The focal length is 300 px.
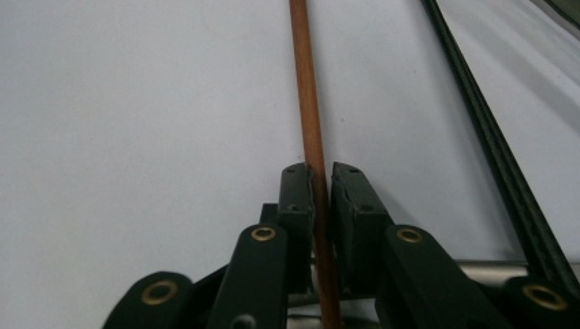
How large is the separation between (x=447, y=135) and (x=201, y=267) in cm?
10.6

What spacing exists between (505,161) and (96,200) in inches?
6.27

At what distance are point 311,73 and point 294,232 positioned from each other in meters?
0.07

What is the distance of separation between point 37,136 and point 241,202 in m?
0.10

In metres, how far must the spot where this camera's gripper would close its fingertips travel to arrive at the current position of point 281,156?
0.02

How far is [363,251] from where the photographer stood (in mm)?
72

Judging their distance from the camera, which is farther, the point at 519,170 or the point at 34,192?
the point at 34,192

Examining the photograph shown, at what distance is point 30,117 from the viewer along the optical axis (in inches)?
5.45

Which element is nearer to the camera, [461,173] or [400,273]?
[400,273]

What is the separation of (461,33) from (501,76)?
0.95 inches

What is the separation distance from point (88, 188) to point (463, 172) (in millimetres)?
150

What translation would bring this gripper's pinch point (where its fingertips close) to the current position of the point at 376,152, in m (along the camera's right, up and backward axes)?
(0.025, 0.011, -0.003)

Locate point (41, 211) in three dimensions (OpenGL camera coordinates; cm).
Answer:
(-10.5, -2.0, -12.4)

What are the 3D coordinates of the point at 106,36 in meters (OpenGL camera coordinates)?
(-0.091, 0.063, -0.146)

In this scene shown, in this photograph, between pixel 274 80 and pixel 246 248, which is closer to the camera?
pixel 246 248

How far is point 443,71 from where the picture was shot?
121 millimetres

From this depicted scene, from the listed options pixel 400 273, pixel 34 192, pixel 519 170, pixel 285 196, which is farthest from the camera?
pixel 34 192

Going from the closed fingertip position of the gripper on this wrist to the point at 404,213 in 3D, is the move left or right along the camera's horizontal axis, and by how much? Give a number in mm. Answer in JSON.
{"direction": "right", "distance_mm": 33}

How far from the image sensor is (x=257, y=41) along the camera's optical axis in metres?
0.14

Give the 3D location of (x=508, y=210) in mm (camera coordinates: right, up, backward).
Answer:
(77, -16, -103)

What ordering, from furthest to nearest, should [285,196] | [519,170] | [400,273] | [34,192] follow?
1. [34,192]
2. [519,170]
3. [285,196]
4. [400,273]

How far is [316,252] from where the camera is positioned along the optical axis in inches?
3.44

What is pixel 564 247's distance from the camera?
0.10 metres

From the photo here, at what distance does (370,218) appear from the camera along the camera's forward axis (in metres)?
0.07

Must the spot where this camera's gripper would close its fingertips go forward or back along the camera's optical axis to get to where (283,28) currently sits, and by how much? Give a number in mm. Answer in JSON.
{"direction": "forward", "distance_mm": 23}

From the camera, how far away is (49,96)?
0.14 metres

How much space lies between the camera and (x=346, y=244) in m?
0.08
